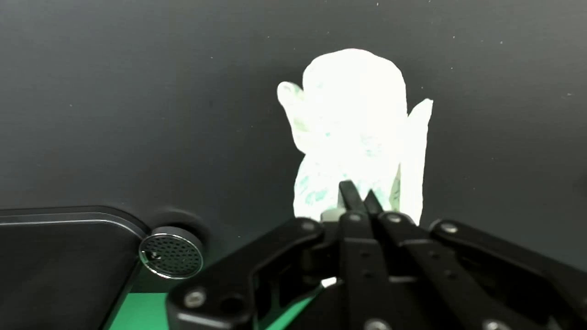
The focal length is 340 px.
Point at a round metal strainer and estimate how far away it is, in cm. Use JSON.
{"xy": [171, 252], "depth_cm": 48.4}
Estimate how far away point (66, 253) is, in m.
0.455
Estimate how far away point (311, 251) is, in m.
0.118
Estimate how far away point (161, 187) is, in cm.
45.6
